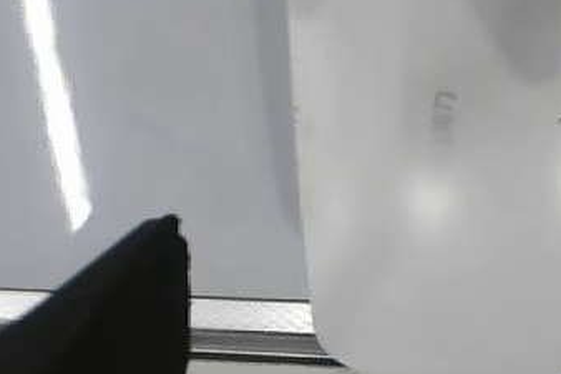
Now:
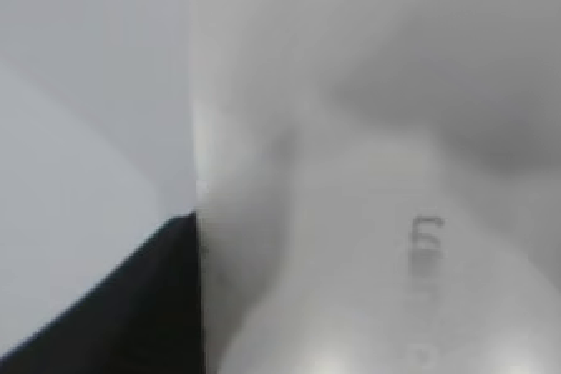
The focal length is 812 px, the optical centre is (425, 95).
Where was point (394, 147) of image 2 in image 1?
out of view
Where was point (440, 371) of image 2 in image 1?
out of view
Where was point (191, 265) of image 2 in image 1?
on the gripper
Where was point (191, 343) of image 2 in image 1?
on the gripper
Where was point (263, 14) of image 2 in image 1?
out of view
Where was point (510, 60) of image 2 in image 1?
out of view
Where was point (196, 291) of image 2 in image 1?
on the gripper
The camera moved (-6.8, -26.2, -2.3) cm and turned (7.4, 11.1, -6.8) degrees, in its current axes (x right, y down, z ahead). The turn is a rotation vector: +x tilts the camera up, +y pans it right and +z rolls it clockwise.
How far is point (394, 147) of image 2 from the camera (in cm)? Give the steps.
Match in image 1: out of view, so can't triangulate
Depth by eye ≈ 10.6 cm
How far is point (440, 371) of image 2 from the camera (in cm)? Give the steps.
Match in image 1: out of view, so can't triangulate
Depth by eye ≈ 11.2 cm
